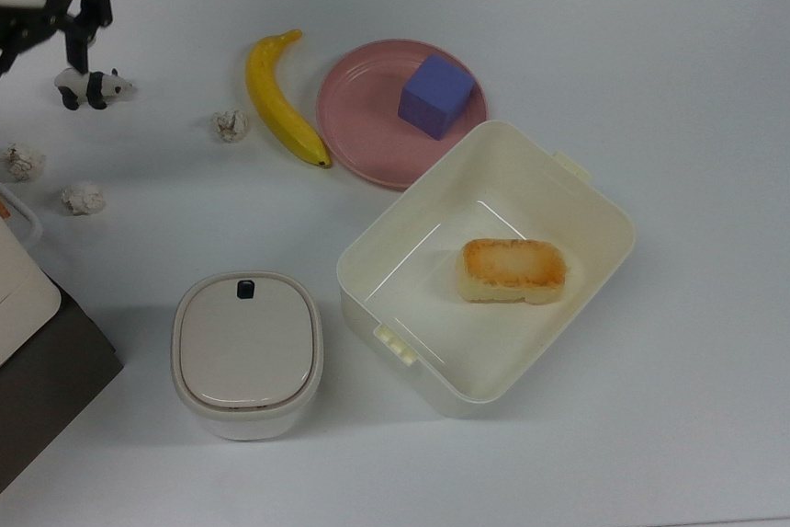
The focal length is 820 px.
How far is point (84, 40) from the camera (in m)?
0.69
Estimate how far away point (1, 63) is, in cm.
62.8
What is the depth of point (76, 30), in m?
0.67
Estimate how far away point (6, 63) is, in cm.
63.1
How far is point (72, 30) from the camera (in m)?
0.67
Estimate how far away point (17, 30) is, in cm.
62.0
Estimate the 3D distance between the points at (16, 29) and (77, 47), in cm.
8.5
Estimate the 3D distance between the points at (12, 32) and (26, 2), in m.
0.12
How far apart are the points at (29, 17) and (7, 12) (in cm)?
1.5
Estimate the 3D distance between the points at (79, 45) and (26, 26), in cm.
7.7
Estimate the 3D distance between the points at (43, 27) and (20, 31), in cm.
2.9
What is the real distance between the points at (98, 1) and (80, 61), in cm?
6.3
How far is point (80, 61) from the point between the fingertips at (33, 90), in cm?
4.7
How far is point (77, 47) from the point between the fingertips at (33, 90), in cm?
5.4
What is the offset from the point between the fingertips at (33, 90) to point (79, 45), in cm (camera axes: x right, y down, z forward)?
4.2, -3.7, -0.8
